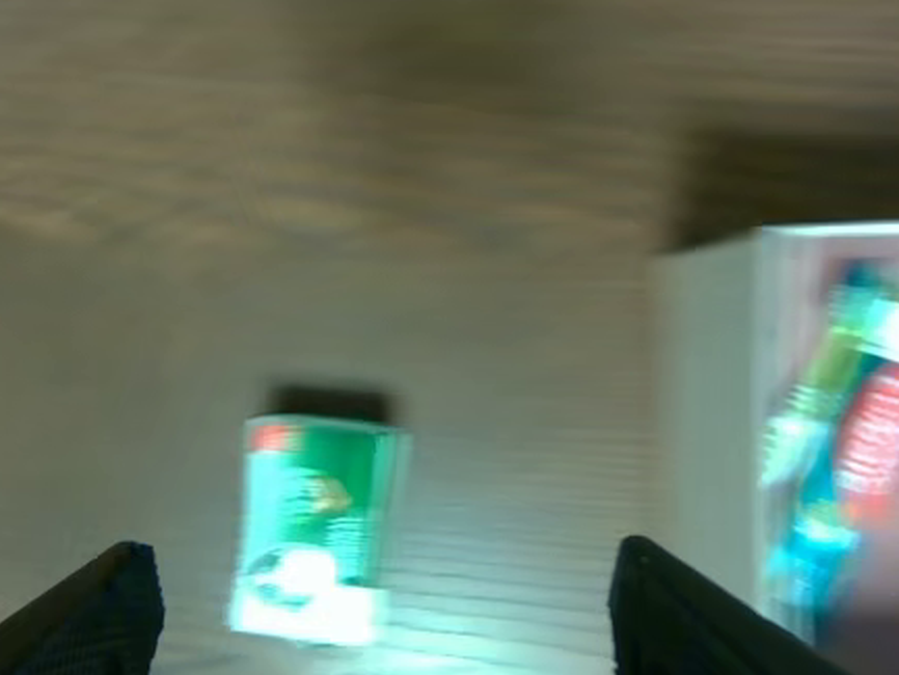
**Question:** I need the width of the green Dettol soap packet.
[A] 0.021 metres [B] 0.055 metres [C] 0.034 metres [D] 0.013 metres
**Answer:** [B]

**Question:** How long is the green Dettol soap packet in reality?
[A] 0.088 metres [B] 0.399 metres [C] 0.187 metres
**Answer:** [A]

